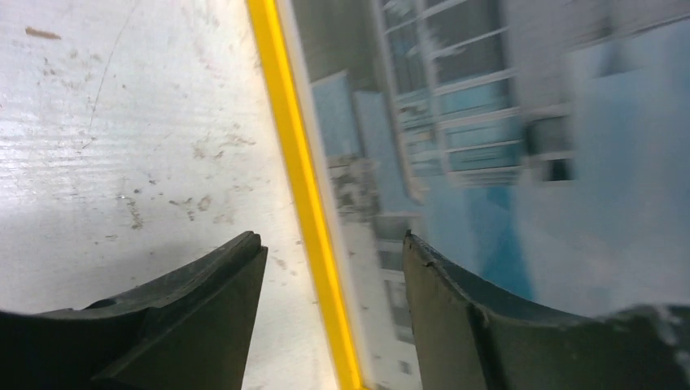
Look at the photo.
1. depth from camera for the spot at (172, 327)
0.072 metres.
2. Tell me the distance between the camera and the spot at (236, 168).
0.229 metres.
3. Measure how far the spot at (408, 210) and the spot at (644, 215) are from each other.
0.102 metres.
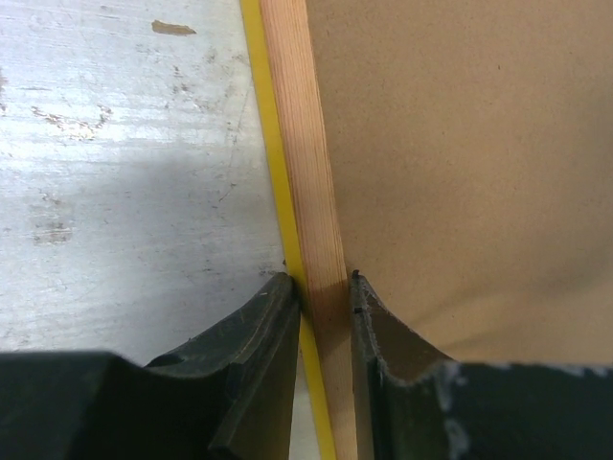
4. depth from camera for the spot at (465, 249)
0.173 metres.
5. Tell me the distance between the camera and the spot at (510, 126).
0.174 metres.
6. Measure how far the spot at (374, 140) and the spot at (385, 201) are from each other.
0.023 metres.
